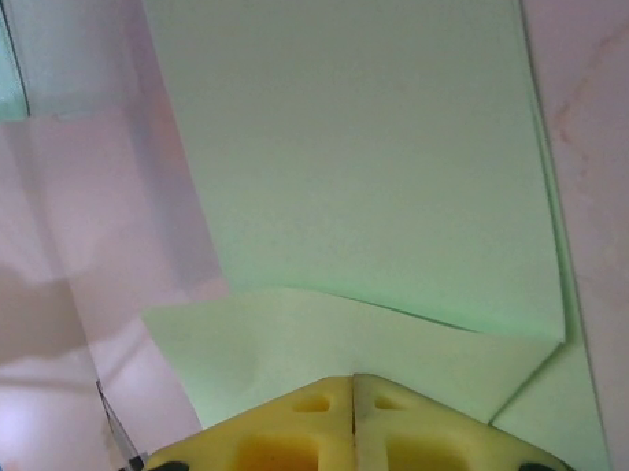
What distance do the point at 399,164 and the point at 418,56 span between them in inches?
0.57

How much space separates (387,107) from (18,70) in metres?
0.472

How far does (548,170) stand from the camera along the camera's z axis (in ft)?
0.171

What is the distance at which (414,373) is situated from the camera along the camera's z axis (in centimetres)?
8.1

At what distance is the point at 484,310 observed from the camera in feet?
0.216

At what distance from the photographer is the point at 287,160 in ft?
0.303

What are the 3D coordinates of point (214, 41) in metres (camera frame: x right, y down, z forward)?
(-0.018, -0.036, 0.099)

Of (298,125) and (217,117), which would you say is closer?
(298,125)

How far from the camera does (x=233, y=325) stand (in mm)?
114

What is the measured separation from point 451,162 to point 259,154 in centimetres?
4.5

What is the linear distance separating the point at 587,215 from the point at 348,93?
36 millimetres

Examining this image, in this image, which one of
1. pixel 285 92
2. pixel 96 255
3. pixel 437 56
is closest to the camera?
pixel 437 56

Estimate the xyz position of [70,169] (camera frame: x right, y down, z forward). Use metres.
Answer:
(-0.174, -0.048, 0.392)

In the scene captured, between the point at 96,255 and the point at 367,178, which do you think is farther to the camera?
the point at 96,255

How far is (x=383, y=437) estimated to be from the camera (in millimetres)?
71

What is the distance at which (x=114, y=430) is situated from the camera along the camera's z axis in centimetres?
66.2

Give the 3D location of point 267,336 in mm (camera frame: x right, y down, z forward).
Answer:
(-9, 20, 109)

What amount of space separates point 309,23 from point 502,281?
0.045 metres

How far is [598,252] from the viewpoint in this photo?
0.166ft

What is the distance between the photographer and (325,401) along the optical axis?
0.272 feet

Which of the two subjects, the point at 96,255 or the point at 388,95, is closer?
the point at 388,95

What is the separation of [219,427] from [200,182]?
0.214 ft

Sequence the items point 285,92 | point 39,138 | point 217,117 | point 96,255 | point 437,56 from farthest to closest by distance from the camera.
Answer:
1. point 39,138
2. point 96,255
3. point 217,117
4. point 285,92
5. point 437,56
